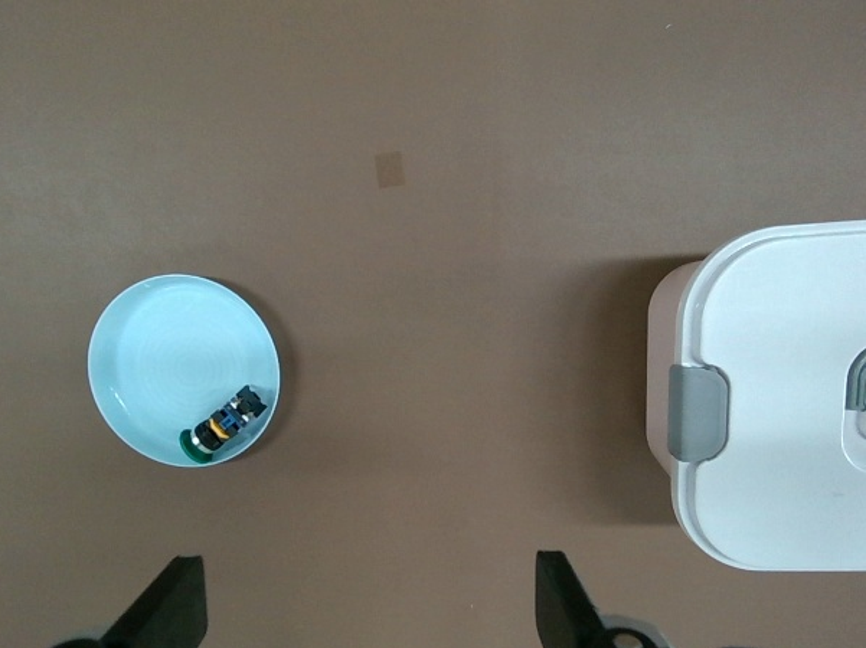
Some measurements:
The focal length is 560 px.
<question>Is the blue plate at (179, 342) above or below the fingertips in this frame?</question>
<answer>above</answer>
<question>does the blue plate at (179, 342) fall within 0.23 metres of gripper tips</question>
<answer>no</answer>
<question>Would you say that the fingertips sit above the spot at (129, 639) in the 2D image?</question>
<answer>yes</answer>
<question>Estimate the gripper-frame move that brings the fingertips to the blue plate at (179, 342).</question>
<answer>left by 0.212 metres; up by 0.039 metres; forward by 0.378 metres</answer>
